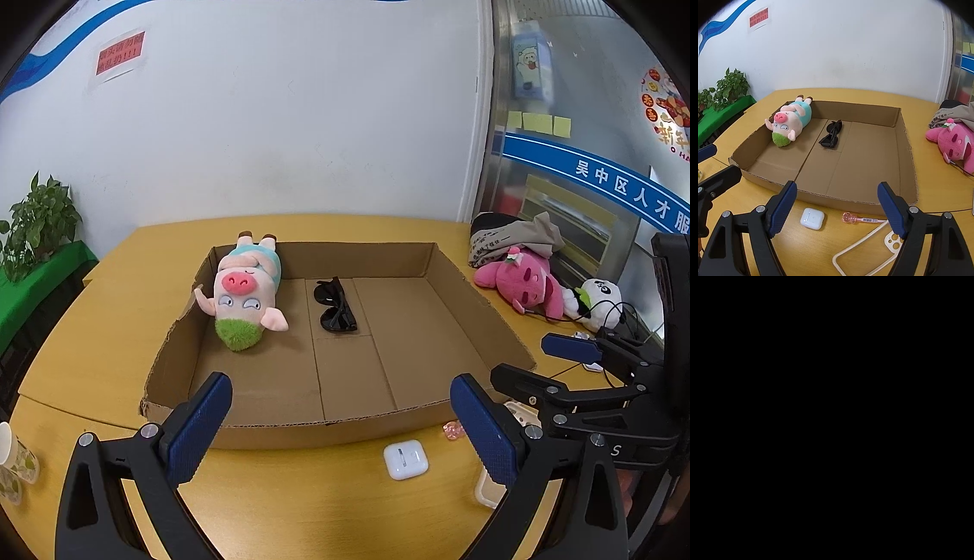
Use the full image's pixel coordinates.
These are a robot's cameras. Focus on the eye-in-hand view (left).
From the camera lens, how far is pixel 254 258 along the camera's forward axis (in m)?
0.376

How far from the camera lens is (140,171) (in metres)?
0.670

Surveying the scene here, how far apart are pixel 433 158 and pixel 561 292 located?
0.671m

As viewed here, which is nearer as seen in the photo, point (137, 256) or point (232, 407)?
point (232, 407)

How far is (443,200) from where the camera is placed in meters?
0.974

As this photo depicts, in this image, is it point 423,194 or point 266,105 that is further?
point 423,194

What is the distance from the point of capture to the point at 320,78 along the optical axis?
25.17 inches

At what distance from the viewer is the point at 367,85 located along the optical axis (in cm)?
67.7

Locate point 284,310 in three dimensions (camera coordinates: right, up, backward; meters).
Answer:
(-0.094, -0.022, -0.434)

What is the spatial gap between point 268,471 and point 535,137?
117.0 centimetres

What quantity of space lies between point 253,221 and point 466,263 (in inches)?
26.57

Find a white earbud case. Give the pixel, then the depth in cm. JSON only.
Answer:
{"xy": [405, 459], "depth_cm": 22.7}

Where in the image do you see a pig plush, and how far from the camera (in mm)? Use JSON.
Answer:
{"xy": [246, 295], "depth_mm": 326}

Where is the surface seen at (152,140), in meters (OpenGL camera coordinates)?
(-0.655, 0.543, -0.625)

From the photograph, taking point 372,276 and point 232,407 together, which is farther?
point 372,276

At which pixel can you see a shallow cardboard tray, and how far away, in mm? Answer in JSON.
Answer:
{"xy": [434, 411], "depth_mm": 235}

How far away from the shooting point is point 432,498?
20.3 cm

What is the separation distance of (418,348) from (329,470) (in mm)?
225

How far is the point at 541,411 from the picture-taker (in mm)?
97

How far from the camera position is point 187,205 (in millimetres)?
798
